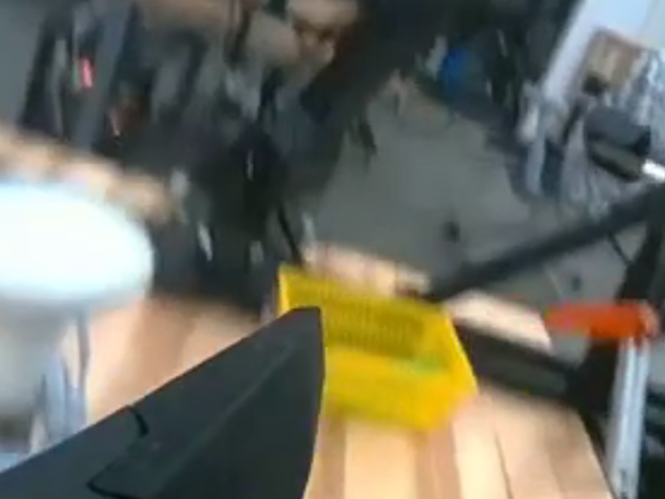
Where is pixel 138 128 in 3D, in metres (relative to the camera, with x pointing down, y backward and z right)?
(-0.436, -2.911, -0.678)

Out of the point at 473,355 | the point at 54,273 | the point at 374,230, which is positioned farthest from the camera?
the point at 374,230

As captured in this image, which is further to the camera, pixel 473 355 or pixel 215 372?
pixel 473 355

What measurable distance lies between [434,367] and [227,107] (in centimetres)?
278.2

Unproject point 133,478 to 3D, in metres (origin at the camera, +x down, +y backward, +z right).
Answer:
(0.018, -0.065, -0.015)

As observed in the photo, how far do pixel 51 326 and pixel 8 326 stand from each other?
1.7cm

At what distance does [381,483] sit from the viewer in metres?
0.56

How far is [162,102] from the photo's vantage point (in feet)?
10.39

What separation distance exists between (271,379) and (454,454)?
1.847ft

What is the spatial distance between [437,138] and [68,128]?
2288 mm

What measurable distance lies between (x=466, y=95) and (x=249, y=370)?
2.64m

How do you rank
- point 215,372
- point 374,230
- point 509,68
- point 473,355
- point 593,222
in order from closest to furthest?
point 215,372 → point 593,222 → point 473,355 → point 509,68 → point 374,230

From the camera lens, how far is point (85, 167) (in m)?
0.85

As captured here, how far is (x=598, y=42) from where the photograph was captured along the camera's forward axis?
4553 mm

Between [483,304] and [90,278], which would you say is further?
[483,304]

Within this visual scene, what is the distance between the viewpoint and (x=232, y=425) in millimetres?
76

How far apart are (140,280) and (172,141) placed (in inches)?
102.93

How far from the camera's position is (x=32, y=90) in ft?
8.75

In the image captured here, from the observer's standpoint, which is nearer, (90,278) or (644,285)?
(90,278)

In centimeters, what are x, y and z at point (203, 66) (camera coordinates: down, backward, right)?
(-76.2, -331.1, -52.0)

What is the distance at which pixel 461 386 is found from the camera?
59.9 centimetres

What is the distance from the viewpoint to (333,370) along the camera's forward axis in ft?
1.92

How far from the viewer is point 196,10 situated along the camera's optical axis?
1.93m
